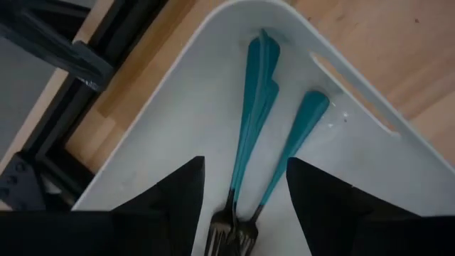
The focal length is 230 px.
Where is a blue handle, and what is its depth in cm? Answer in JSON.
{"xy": [315, 102], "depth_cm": 16.1}
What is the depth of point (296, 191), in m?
0.094
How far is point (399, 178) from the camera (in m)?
0.173
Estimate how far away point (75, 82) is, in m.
0.173
